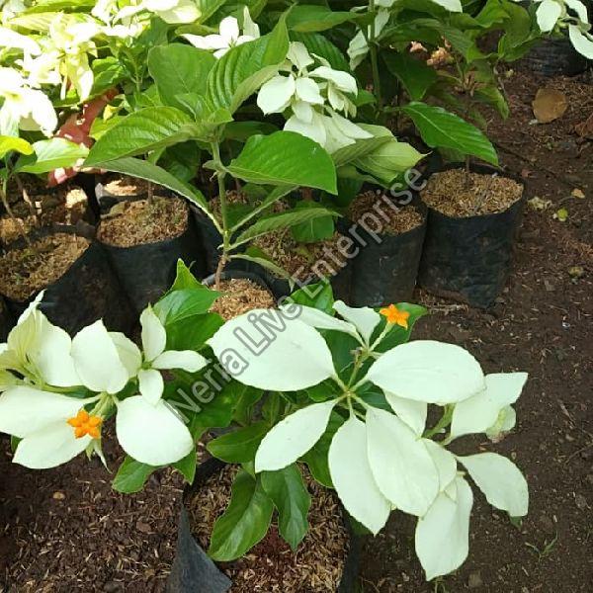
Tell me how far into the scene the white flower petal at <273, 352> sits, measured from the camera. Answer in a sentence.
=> The distance between the camera and the white flower petal at <273, 352> comes out to 0.681 m.
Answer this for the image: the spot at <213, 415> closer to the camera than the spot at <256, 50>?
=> Yes.
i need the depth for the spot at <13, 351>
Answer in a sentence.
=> From the viewpoint of this photo, the spot at <13, 351> is 0.691 m away.
